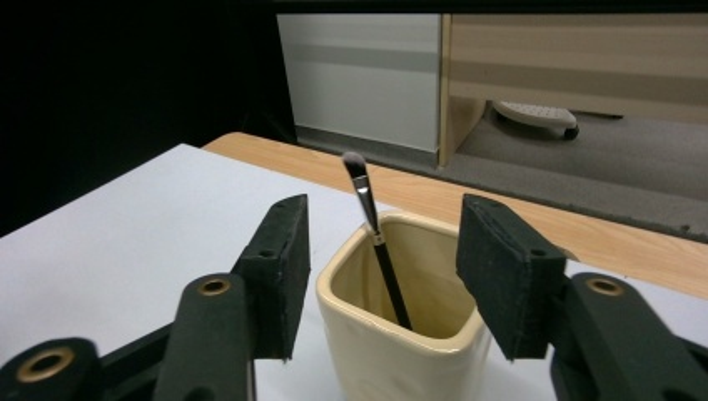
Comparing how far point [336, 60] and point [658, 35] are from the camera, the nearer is point [658, 35].
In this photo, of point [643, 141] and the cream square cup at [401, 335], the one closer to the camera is the cream square cup at [401, 335].
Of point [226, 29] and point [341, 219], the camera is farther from point [226, 29].
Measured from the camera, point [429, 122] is 1480 mm away.
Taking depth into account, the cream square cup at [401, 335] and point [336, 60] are 1510 mm apart.
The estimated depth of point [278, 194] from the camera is 440 mm.
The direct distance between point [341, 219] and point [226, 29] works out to 1209 mm.
